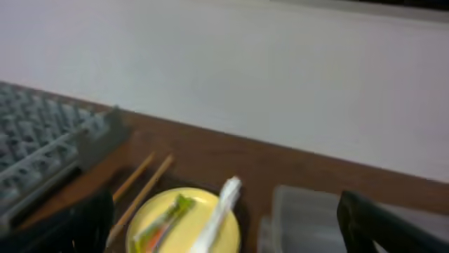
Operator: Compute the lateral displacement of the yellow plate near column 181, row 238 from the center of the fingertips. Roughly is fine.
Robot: I'd say 3 in to the left.
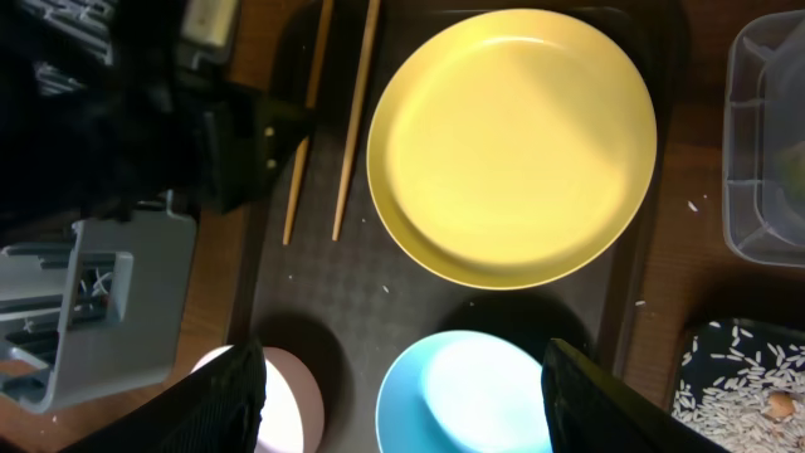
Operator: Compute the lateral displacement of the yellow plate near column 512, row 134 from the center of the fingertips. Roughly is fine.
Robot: I'd say 3 in to the right.
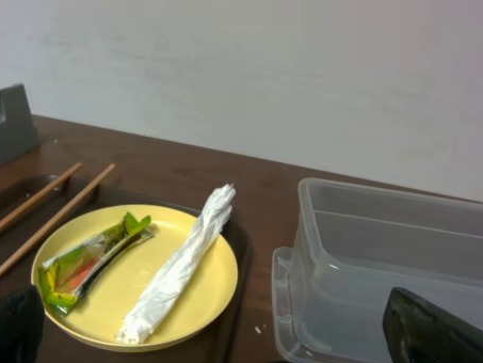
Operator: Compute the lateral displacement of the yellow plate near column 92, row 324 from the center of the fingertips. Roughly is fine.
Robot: I'd say 4 in to the left.
